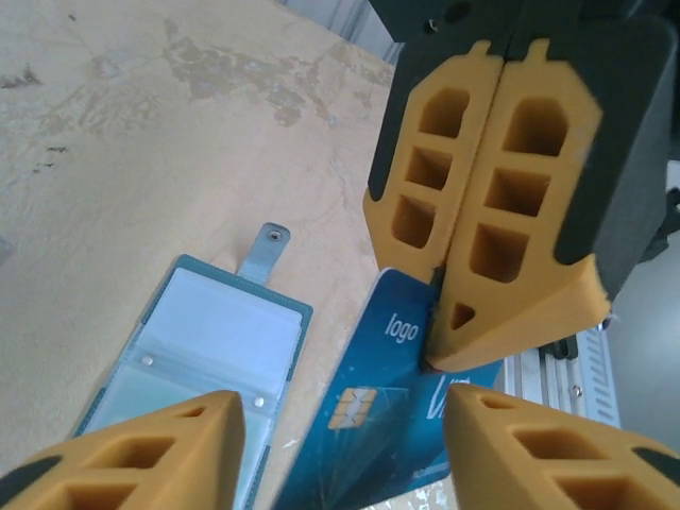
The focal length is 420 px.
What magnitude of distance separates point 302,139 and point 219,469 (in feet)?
1.222

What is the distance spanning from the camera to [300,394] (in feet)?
0.923

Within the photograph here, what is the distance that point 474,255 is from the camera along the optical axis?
0.272 feet

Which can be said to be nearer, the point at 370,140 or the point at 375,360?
the point at 375,360

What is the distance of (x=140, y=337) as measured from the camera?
0.254 m

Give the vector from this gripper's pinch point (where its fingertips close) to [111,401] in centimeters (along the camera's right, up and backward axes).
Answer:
(-12.6, -4.8, -13.4)

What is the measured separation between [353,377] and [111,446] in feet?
0.140

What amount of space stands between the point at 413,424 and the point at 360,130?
0.409 metres

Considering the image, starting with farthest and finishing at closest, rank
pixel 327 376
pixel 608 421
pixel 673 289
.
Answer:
pixel 673 289 > pixel 608 421 > pixel 327 376

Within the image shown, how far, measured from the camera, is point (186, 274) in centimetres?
28.7

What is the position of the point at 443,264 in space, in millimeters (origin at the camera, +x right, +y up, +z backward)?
(22, -2, -86)

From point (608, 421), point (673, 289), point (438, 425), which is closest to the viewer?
point (438, 425)

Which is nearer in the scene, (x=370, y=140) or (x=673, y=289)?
(x=370, y=140)

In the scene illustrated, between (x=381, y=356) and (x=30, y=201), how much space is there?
0.297 m

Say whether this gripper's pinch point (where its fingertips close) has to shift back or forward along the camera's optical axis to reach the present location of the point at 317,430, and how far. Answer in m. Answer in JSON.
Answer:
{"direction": "back", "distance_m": 0.018}

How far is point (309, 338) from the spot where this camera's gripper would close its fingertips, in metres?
0.216

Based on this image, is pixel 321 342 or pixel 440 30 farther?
pixel 321 342

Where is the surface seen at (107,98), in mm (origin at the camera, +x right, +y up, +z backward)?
(-193, 131, -348)

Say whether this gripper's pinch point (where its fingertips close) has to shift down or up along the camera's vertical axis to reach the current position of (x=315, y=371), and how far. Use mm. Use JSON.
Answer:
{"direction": "down", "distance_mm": 50}

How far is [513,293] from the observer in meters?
0.077

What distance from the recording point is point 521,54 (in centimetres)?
7.8

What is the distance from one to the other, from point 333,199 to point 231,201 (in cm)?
9.7

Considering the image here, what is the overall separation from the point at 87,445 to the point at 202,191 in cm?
28.9

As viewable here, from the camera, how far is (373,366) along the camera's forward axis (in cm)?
7.9

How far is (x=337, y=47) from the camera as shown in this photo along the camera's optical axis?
0.537 meters

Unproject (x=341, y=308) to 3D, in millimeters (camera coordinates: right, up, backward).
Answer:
(5, -45, -331)

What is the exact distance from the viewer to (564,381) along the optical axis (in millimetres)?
384
